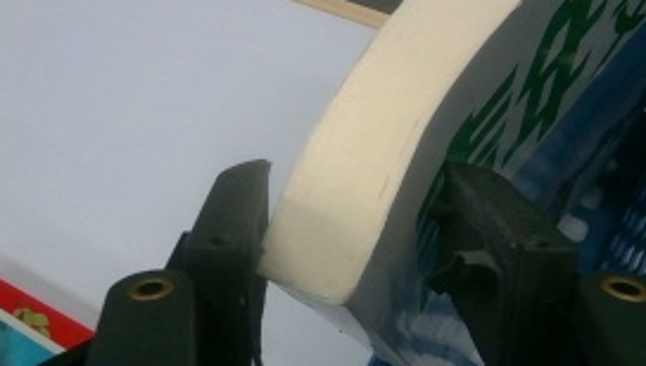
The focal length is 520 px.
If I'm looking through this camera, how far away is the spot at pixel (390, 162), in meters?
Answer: 0.085 meters
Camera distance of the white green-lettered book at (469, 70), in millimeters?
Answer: 89 millimeters
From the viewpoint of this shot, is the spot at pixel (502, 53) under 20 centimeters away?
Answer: yes
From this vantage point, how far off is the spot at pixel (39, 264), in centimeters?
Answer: 38.8 centimeters
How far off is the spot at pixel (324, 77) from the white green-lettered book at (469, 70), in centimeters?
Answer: 31.5 centimeters
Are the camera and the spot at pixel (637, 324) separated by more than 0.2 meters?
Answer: no
